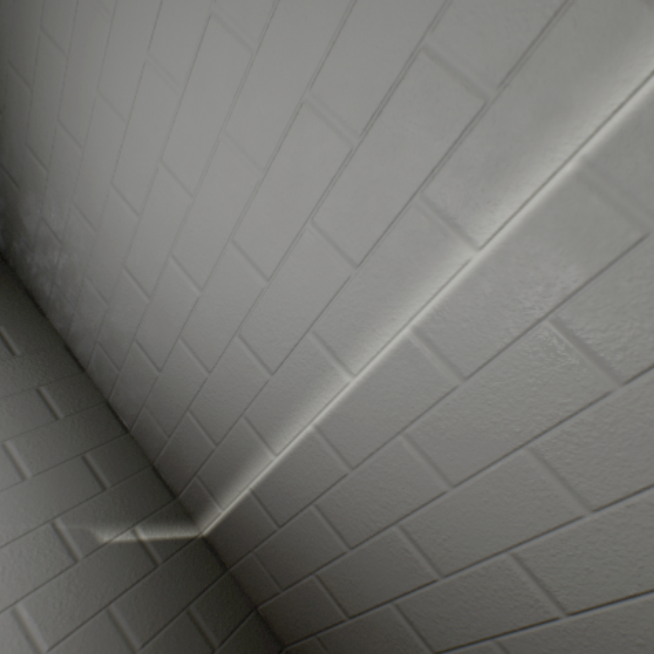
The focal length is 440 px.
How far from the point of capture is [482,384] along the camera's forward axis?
91 centimetres

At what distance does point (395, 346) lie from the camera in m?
1.00

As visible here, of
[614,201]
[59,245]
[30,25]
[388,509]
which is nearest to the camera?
[614,201]

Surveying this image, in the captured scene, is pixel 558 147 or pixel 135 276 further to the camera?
pixel 135 276

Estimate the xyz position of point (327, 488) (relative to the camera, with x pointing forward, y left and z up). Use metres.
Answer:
(1.20, 0.00, -0.45)

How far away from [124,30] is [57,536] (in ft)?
5.00

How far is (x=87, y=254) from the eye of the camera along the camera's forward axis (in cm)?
157

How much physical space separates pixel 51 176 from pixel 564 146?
163cm

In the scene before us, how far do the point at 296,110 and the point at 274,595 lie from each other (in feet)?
4.84

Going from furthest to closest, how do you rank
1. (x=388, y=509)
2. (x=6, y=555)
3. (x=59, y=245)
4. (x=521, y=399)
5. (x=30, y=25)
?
(x=59, y=245) > (x=30, y=25) > (x=6, y=555) > (x=388, y=509) > (x=521, y=399)

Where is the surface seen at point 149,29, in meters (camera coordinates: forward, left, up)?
(1.17, 0.47, 0.76)

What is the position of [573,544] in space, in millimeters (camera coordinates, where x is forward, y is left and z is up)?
(882, -486, -436)

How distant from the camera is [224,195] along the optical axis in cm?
116

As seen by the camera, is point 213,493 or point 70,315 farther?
point 70,315

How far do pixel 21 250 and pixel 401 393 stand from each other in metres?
1.79

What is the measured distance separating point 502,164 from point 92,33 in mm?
1226

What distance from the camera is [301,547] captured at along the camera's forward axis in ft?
4.30

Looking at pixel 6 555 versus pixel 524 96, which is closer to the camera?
pixel 524 96

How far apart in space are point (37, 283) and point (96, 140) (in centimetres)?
80

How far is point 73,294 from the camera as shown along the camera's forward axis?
1.70 meters

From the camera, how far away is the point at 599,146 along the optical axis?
74cm

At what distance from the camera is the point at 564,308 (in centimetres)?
81

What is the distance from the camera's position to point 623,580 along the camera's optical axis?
2.78 feet
